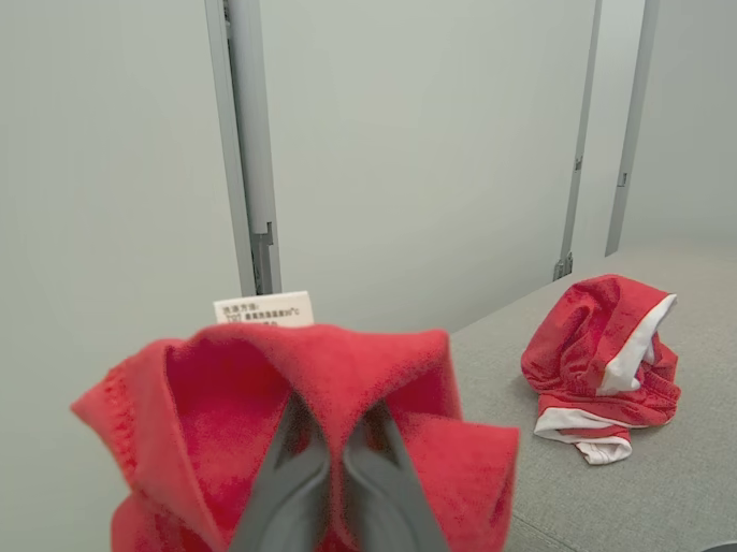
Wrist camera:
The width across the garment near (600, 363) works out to 14 centimeters.
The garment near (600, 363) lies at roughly 44 centimeters from the camera.
